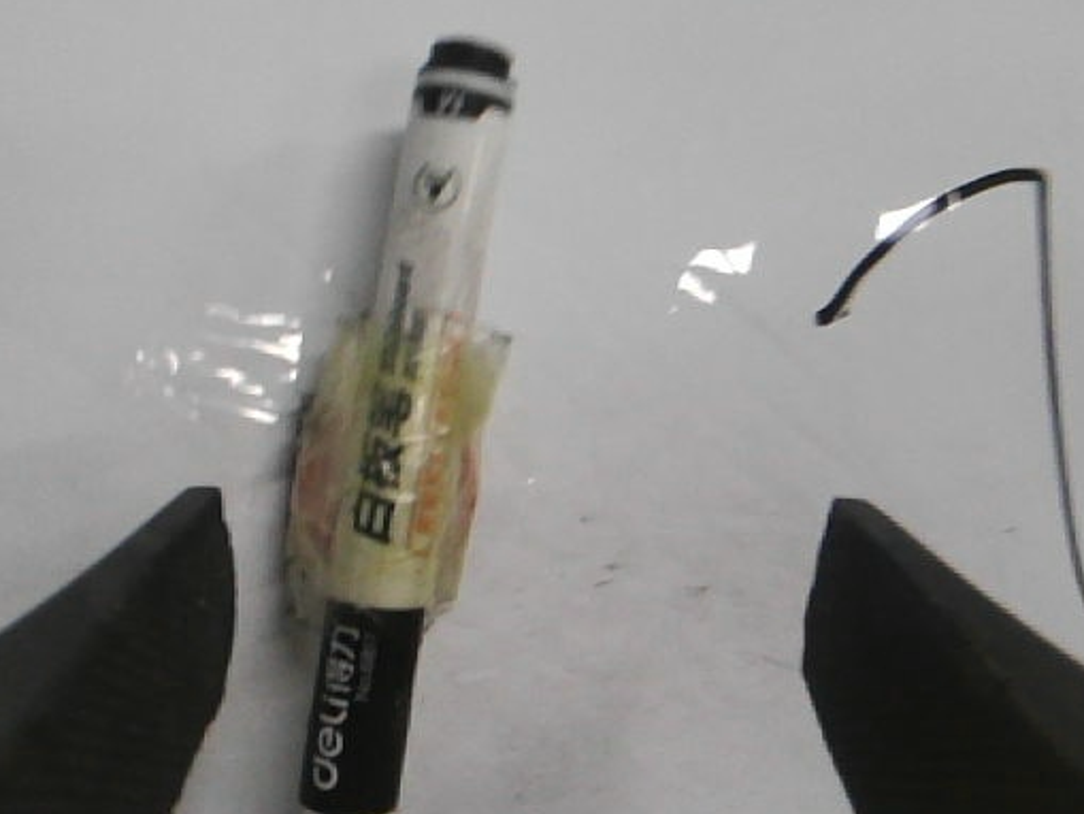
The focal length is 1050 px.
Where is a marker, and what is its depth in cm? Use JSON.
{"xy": [397, 540], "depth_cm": 15.5}
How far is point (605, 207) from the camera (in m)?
0.20
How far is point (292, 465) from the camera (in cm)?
17.7
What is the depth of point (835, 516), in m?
0.11
